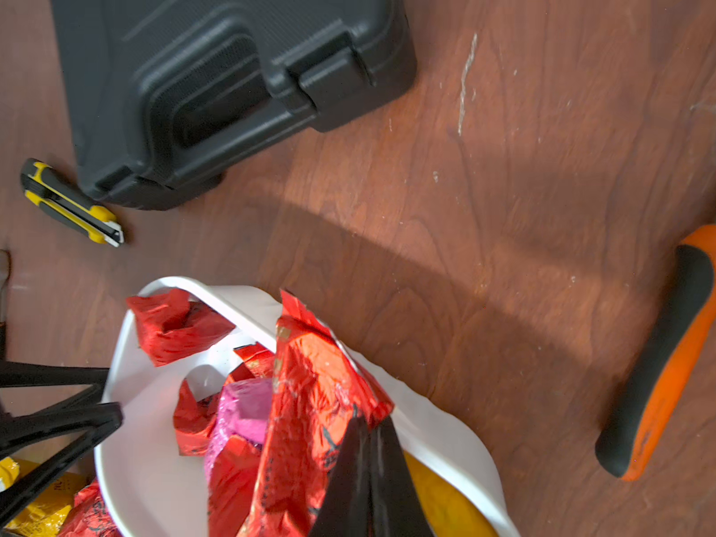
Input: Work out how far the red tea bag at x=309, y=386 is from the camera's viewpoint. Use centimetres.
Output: 10.7 cm from the camera.
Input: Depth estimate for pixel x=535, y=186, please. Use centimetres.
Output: Its depth is about 15.5 cm.
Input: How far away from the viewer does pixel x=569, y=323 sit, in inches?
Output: Pixel x=569, y=323 sits about 5.9 in away.
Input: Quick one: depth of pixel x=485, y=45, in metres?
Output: It's roughly 0.161 m from the lens.
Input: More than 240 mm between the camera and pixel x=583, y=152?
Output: No.
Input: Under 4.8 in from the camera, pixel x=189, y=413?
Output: No.
